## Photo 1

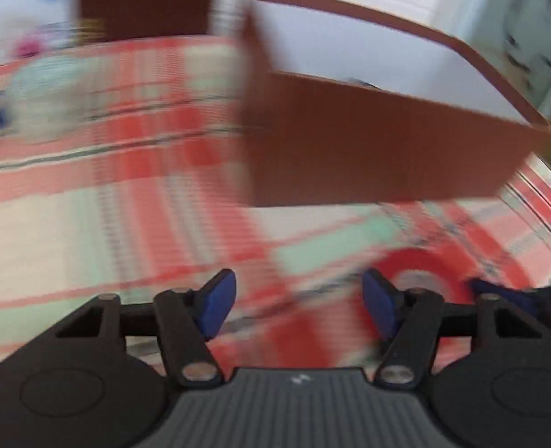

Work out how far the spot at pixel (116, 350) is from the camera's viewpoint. Around 6.5 cm.
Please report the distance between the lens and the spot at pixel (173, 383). 6.2 cm.
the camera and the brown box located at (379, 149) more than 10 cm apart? yes
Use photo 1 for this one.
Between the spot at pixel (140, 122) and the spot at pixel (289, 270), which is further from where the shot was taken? The spot at pixel (140, 122) is the more distant one.
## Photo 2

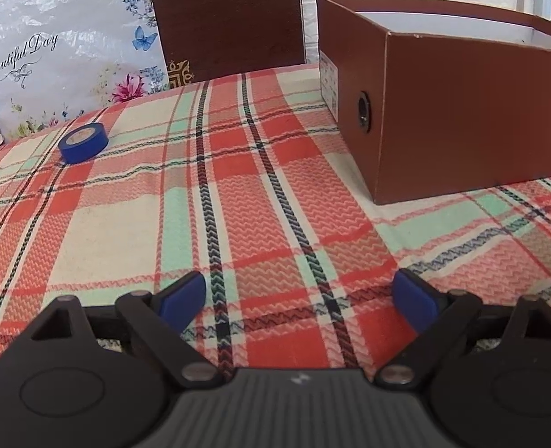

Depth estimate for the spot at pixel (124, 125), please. Somewhere near 35.1 cm.
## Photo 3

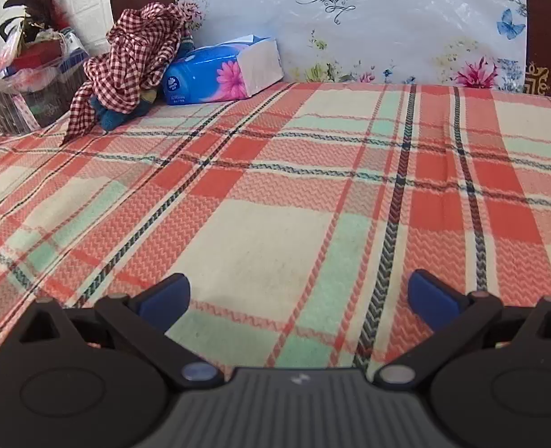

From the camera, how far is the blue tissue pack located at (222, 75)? Depth: 36.4 cm.
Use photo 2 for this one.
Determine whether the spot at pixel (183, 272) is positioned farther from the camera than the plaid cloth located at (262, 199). no
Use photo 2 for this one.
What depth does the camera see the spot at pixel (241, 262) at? The depth is 17.9 cm.
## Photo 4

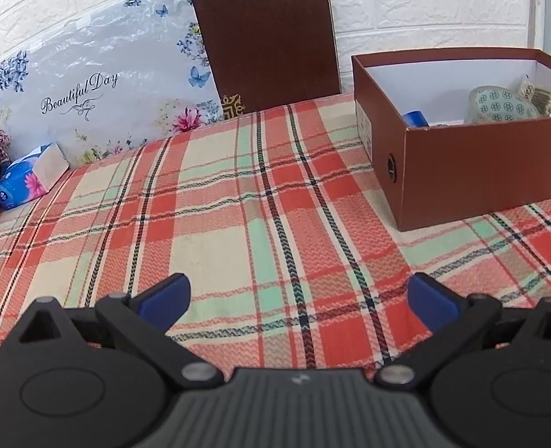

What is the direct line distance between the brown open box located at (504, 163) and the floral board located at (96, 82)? Around 58.9 cm, point to point.
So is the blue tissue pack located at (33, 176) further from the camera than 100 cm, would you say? no
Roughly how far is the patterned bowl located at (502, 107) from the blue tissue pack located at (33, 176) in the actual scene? Around 71.0 cm.
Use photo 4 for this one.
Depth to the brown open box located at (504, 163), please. Depth: 23.2 cm.
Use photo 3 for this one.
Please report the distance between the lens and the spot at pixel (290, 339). About 13.7 cm.
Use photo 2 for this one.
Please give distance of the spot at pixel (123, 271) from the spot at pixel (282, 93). It's about 26.0 cm.
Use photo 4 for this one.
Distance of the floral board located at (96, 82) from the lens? Close to 47.5 cm.
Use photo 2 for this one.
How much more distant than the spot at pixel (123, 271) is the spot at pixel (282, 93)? It's 16.9 cm deeper.
